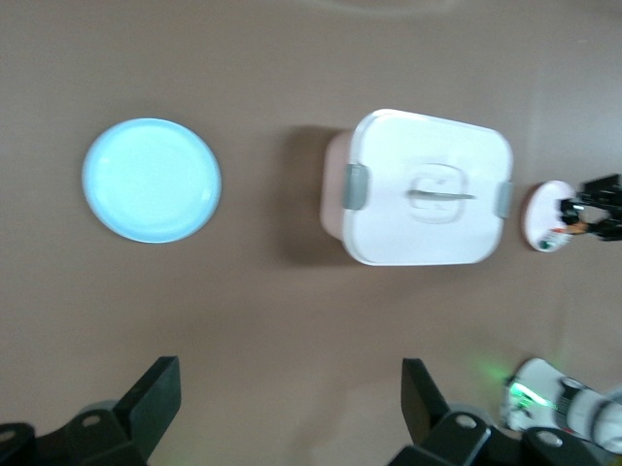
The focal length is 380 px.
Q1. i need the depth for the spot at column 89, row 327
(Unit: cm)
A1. 57.5 centimeters.

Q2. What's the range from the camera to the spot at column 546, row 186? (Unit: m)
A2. 0.944 meters.

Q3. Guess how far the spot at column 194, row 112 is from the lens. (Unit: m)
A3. 0.585 meters.

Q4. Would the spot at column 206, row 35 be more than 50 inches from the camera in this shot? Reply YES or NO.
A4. NO.

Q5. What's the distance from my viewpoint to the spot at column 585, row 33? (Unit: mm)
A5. 925 millimeters.

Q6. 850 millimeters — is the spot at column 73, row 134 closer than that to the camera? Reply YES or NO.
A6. YES.

